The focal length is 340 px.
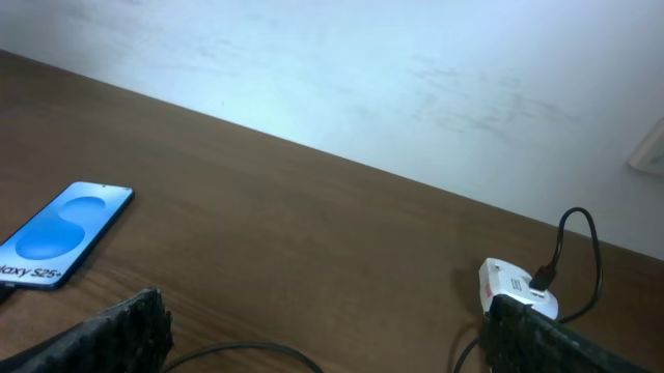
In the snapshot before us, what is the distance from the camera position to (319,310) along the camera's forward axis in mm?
347

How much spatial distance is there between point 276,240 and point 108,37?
568 millimetres

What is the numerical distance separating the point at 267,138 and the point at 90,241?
36.3 cm

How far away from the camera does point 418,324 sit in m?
0.357

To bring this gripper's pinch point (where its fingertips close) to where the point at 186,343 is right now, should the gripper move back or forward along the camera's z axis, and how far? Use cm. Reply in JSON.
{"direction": "forward", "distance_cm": 19.4}

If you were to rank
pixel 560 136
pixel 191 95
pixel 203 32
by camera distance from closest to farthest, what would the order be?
pixel 560 136 → pixel 203 32 → pixel 191 95

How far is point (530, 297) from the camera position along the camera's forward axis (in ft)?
1.114

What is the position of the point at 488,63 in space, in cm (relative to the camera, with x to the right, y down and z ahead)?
(24.4, -18.7, 51.3)

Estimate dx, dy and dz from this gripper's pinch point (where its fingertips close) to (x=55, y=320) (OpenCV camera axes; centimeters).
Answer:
(-23.1, 8.0, 18.7)

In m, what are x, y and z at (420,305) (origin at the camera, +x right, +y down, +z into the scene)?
(0.104, 0.136, 0.381)

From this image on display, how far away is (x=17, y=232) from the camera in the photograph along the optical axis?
33.9 cm

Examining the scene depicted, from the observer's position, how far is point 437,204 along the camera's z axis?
1.885ft

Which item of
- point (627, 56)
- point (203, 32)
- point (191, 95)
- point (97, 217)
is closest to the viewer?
point (97, 217)

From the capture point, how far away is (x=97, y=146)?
0.508 meters

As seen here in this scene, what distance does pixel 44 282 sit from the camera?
0.298 m

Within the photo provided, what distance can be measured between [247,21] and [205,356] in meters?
0.518

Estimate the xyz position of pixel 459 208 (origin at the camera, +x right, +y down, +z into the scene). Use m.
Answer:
(0.225, 0.041, 0.581)

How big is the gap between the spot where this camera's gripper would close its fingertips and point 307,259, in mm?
315

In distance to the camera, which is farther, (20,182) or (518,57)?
(518,57)

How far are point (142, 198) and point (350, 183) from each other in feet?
1.020

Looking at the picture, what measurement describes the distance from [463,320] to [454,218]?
8.28 inches

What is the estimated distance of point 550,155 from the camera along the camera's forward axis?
55.2 cm

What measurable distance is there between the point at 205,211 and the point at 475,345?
0.351 meters

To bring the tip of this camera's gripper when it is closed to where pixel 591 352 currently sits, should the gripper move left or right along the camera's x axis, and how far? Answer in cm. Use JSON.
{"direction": "right", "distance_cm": 4.9}

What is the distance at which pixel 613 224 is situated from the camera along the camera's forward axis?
0.577m

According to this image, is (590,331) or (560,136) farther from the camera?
(560,136)

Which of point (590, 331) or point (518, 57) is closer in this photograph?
point (590, 331)
